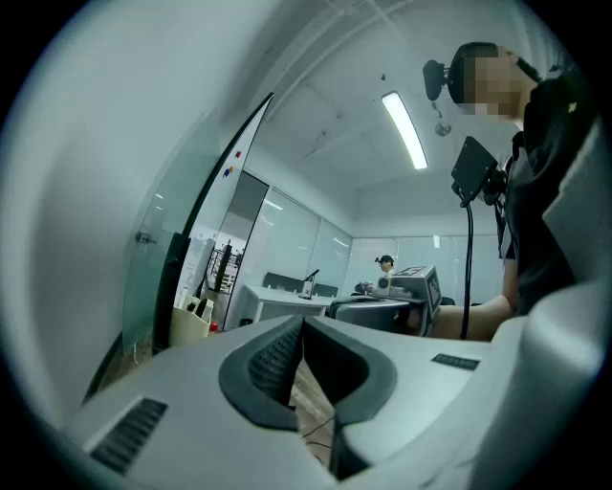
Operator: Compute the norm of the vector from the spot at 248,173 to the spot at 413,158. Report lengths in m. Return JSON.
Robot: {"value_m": 2.30}
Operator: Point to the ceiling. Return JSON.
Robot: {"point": [336, 115]}
